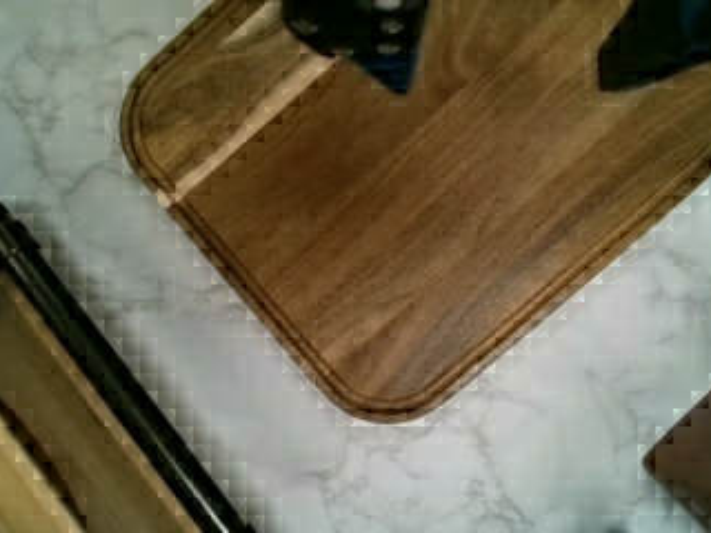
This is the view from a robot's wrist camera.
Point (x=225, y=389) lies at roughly 48.0 centimeters from the camera.
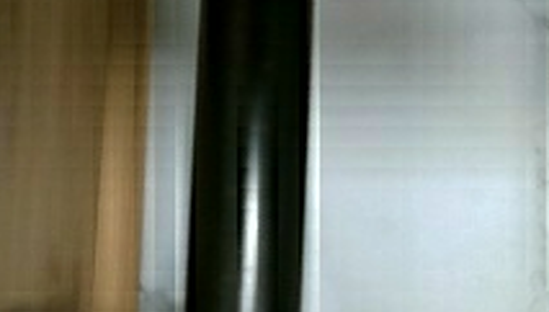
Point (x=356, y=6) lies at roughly 22.7 centimeters from the camera.
